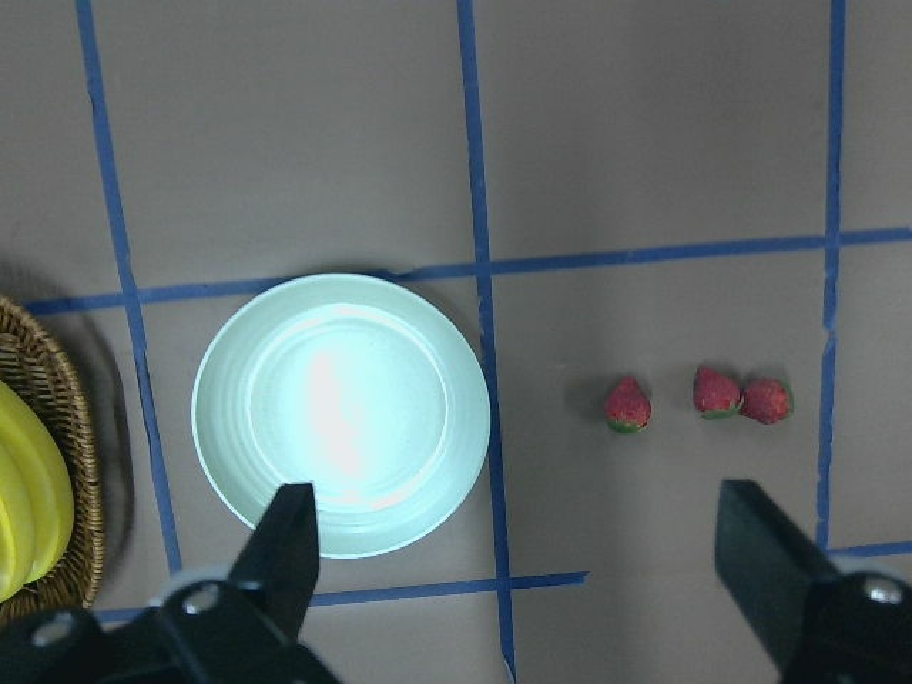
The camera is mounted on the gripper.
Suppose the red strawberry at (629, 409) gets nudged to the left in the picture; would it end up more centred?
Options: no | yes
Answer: yes
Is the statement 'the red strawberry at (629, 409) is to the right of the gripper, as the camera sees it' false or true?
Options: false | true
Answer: true
